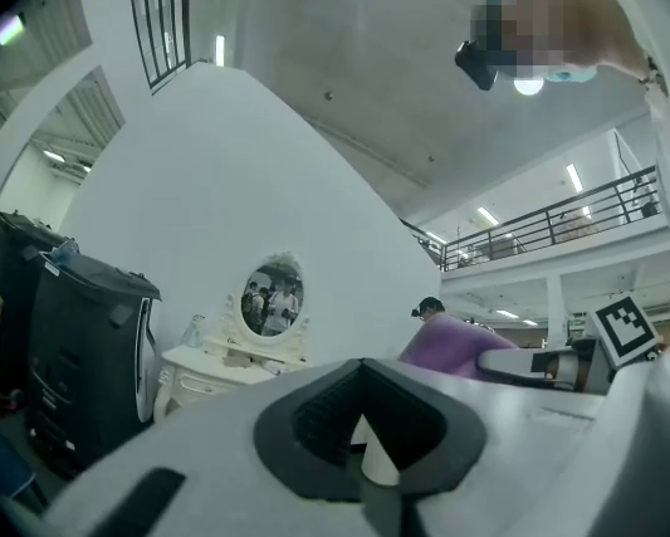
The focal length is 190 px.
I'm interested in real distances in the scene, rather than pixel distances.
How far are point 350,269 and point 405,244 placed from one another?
78.9 centimetres

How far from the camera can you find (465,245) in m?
3.93

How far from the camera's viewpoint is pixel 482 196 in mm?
3868

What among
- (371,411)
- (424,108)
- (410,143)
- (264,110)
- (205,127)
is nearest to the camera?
(371,411)

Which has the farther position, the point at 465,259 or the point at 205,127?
the point at 465,259

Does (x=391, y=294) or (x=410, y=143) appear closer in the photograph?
(x=391, y=294)

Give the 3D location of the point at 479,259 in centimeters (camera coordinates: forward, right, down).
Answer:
(366.4, 330.9, -20.6)

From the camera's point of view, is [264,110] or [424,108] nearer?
[264,110]

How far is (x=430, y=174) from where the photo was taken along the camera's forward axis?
4809mm

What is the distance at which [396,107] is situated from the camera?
3.44m

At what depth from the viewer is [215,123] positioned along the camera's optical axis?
1.49 m

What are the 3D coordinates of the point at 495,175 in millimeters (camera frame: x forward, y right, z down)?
(3437, 3882, -2315)

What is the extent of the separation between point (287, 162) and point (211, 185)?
28.28 inches

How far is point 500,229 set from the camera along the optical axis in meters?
3.31

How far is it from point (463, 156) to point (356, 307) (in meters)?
5.00

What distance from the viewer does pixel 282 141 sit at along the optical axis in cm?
172.0

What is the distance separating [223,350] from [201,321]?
25.4cm

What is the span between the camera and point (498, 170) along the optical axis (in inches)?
131.48

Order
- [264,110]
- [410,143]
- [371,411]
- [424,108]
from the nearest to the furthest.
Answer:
1. [371,411]
2. [264,110]
3. [424,108]
4. [410,143]

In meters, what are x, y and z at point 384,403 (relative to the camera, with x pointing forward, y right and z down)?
(0.081, 0.023, 0.068)

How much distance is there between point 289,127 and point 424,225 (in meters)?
4.83

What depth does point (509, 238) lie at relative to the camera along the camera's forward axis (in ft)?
10.08

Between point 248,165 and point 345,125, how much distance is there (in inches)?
157.95
